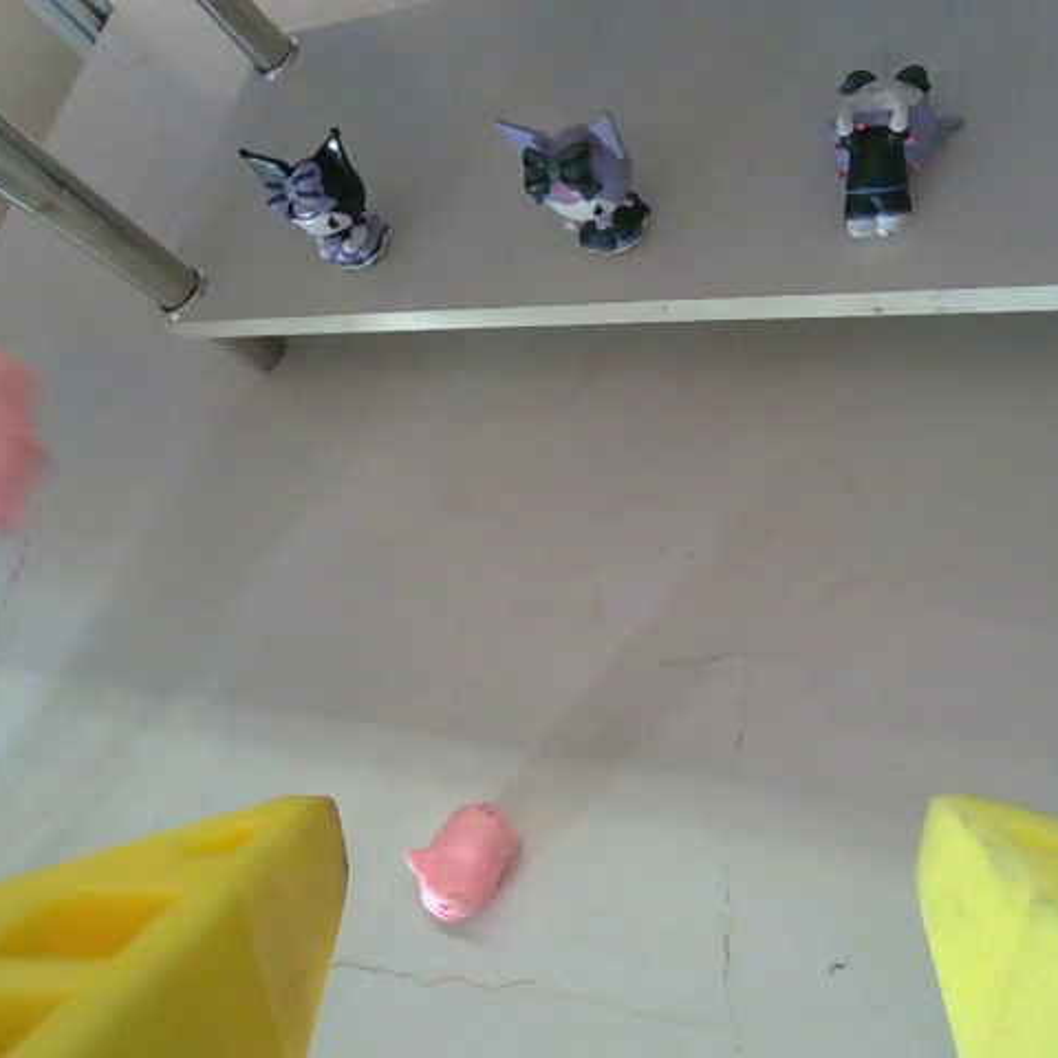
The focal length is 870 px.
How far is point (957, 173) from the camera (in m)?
0.32
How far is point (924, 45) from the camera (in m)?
0.34
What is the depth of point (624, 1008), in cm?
31.9
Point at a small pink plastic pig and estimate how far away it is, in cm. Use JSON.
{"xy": [459, 869], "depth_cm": 33.6}
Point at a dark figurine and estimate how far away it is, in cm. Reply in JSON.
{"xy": [318, 192], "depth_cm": 36.6}
